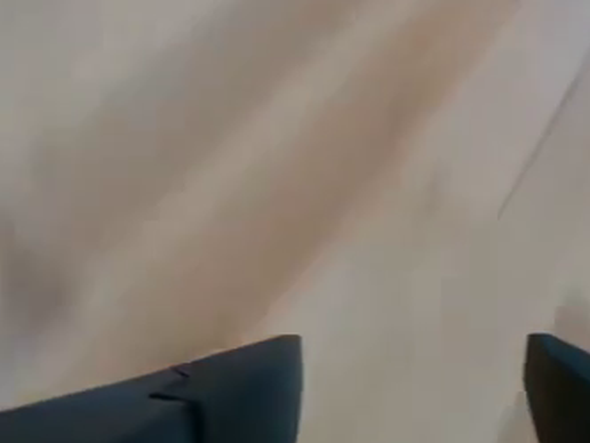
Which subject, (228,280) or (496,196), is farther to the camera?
(496,196)

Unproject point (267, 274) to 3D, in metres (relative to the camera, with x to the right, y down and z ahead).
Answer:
(-0.008, 0.018, 0.190)

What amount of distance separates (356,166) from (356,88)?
36mm

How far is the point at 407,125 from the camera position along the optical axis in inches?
9.29

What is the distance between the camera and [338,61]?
23.6 centimetres

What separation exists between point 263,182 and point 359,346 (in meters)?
0.065

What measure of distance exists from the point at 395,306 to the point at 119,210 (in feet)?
0.317

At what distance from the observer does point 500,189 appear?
24.1cm

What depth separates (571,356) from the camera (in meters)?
0.087

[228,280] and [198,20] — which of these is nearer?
[228,280]

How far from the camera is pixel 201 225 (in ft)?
0.621

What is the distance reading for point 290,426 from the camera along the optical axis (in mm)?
97

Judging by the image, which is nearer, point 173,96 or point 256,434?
point 256,434

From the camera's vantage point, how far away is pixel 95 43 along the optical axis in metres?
0.201

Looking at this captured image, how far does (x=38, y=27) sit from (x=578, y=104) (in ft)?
0.786

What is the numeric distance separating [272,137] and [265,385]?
0.139 m

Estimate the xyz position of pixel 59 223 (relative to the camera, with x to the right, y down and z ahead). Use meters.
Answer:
(-0.067, 0.001, 0.175)

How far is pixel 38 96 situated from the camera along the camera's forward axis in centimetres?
18.8

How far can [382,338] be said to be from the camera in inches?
7.71

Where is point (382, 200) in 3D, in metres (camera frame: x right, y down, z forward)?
(0.034, -0.008, 0.217)

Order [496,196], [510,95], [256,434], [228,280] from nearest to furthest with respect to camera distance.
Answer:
[256,434]
[228,280]
[496,196]
[510,95]

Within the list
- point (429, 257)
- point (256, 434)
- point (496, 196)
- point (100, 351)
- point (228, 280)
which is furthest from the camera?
point (496, 196)
